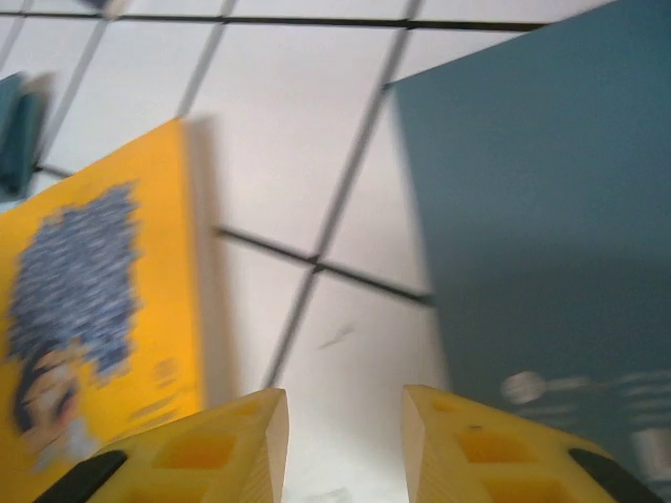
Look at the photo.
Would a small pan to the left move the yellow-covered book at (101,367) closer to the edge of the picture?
no
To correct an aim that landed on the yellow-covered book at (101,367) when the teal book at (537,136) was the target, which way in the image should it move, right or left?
right
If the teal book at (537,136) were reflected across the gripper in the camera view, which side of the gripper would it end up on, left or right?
left
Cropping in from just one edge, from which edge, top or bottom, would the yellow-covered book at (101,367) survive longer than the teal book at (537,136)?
top
